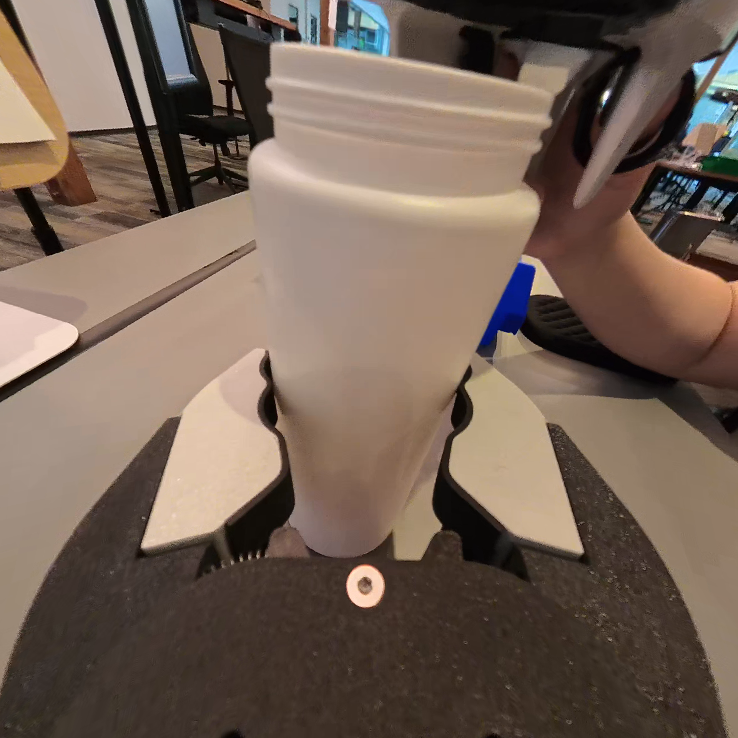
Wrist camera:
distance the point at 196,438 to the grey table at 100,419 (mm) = 201
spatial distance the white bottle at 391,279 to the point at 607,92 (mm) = 122
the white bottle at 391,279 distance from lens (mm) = 59
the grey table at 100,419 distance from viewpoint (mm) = 219
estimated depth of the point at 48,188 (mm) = 2187
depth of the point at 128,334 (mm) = 288
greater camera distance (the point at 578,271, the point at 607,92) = point at 578,271
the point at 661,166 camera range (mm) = 3333
